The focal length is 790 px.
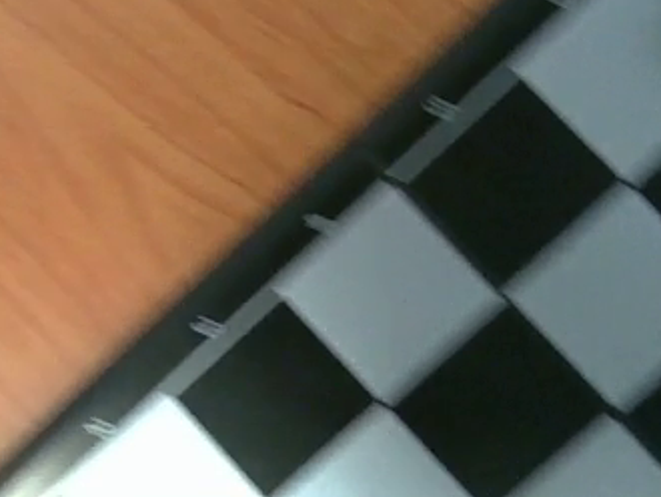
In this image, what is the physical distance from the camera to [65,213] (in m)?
0.180

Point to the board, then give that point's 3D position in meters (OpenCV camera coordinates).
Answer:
(531,357), at (0.040, 0.022, 0.161)

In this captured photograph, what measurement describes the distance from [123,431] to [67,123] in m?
0.074

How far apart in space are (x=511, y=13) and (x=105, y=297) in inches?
4.18

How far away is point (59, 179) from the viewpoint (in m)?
0.181

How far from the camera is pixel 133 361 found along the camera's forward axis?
0.162 metres

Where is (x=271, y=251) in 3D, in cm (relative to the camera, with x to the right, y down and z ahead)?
(-1.2, 0.1, 16.4)

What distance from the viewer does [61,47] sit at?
184 mm

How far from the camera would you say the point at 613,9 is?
168 millimetres

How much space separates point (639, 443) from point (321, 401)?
63mm

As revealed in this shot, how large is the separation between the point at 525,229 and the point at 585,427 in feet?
0.135

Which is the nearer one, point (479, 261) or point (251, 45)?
point (479, 261)

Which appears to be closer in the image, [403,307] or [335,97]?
[403,307]

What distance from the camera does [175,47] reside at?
0.184m

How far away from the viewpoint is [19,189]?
0.593 ft

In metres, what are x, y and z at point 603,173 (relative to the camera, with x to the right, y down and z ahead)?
(0.053, -0.014, 0.165)

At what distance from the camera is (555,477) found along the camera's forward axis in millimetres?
159
